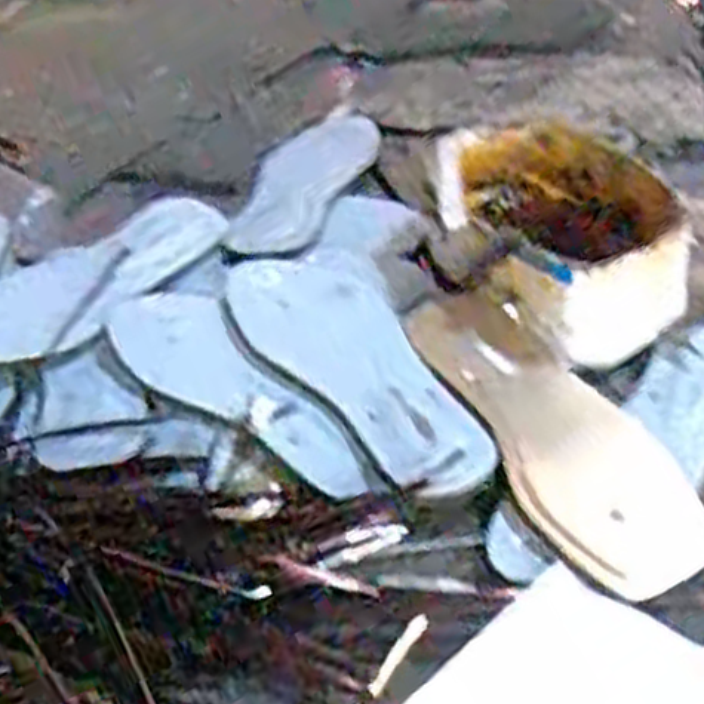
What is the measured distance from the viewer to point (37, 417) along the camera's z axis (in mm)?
751

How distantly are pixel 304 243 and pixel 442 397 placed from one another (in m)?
0.213

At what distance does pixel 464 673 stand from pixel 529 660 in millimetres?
35

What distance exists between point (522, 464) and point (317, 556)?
0.135 m

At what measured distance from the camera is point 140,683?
0.603 meters

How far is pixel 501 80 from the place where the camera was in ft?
3.500

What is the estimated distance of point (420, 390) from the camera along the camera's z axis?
722mm

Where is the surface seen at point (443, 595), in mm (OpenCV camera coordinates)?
(54, 142, 656)

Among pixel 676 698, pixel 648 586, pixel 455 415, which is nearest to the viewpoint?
pixel 676 698

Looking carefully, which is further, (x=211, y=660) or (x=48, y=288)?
(x=48, y=288)

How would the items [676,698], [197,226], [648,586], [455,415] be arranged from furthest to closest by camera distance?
1. [197,226]
2. [455,415]
3. [648,586]
4. [676,698]

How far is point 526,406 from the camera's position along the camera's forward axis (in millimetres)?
714

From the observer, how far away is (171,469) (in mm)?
710

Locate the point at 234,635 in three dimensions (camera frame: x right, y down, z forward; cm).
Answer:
(-6.7, 16.2, 64.5)

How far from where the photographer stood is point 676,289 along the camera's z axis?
29.26 inches

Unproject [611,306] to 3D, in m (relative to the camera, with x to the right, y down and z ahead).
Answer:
(0.171, -0.030, 0.741)

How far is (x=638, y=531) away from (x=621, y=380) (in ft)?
0.480

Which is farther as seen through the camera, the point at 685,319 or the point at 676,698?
the point at 685,319

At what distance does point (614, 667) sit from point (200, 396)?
12.55 inches

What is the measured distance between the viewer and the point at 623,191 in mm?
832

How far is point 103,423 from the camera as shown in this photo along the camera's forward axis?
2.414 ft

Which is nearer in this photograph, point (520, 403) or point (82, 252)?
point (520, 403)

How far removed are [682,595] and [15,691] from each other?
0.359 m
